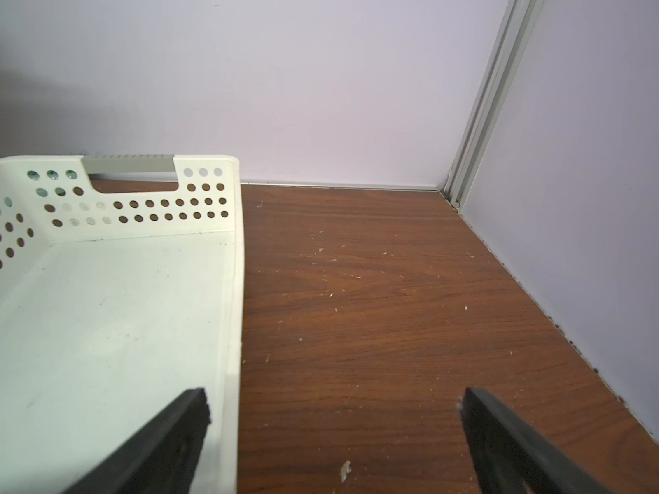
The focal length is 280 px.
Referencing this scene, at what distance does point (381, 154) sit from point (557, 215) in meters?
0.256

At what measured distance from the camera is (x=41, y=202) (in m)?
0.267

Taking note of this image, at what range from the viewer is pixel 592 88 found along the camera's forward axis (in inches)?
11.90

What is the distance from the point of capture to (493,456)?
0.260 feet

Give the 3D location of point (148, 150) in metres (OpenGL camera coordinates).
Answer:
(-0.286, 0.142, -0.431)

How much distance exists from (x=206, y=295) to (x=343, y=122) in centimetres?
32.3

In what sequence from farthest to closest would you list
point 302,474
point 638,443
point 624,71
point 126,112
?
point 126,112
point 624,71
point 638,443
point 302,474

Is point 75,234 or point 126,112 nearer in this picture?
point 75,234

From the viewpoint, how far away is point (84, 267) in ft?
0.902

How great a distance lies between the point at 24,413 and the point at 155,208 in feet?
0.614

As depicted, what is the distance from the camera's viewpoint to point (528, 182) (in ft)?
1.229

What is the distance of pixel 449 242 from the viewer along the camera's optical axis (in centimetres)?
38.3

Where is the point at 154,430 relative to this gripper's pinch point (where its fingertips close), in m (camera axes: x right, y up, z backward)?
(-0.044, 0.007, 0.025)

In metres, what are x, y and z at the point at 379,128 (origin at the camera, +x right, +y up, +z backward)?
(0.081, 0.180, -0.453)

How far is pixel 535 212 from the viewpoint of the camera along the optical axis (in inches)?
14.25

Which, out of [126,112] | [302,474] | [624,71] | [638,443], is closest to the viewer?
[302,474]

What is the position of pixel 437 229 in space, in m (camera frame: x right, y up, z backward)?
(0.156, 0.023, -0.406)

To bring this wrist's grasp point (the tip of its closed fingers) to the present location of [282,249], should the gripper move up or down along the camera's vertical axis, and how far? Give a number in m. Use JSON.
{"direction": "up", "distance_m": 0.049}

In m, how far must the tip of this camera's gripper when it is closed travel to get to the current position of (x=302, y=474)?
0.097

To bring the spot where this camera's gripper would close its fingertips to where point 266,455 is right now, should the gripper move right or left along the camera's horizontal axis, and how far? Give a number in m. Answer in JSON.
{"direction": "left", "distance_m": 0.037}

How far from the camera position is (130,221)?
0.297m

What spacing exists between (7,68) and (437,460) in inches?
24.53

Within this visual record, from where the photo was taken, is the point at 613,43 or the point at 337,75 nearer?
the point at 613,43

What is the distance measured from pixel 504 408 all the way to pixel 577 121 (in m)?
0.369

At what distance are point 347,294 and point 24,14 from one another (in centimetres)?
49.8

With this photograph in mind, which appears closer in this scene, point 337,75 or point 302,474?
point 302,474

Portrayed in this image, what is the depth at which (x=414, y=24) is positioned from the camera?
15.06 inches
